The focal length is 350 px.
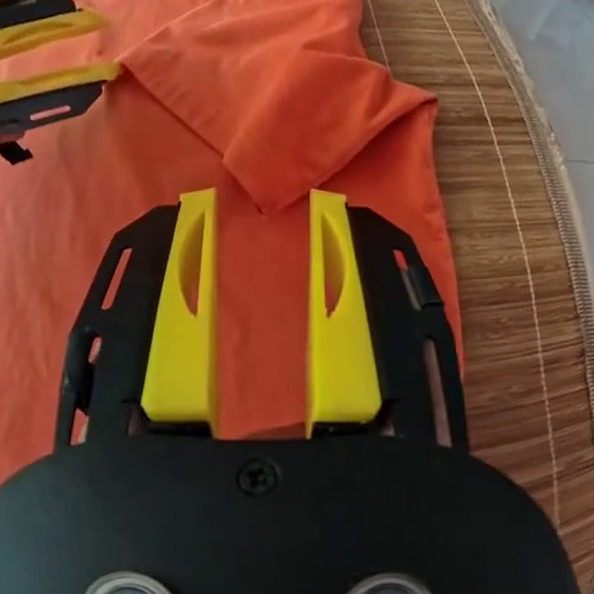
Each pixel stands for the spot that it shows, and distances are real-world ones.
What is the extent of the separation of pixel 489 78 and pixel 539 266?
0.156 metres

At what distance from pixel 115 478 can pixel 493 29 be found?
1.306 feet

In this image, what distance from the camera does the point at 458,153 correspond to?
0.716 ft

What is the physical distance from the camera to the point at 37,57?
24.0 cm

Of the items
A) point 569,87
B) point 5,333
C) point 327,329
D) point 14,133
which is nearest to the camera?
point 327,329

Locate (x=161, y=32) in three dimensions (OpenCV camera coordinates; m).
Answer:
(-0.119, -0.228, 0.236)

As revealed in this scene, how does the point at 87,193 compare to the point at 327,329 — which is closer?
the point at 327,329

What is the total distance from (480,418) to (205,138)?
242mm

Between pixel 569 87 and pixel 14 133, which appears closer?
pixel 14 133

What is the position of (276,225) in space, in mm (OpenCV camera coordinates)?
(-12, -42, 208)

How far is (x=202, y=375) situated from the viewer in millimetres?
70

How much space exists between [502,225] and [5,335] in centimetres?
33.9

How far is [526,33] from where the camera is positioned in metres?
0.946

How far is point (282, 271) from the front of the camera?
20.4 cm

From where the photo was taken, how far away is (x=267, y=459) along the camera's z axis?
55 mm

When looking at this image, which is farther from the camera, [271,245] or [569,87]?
[569,87]

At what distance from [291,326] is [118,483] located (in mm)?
152

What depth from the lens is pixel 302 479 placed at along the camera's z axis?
53mm

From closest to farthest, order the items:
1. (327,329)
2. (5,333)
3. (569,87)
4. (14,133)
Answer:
(327,329), (14,133), (5,333), (569,87)

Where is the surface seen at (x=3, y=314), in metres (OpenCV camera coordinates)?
(-0.202, 0.024, 0.197)

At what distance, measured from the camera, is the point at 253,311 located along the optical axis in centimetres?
20.0

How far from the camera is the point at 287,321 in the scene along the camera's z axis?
0.198 m

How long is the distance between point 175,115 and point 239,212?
95mm
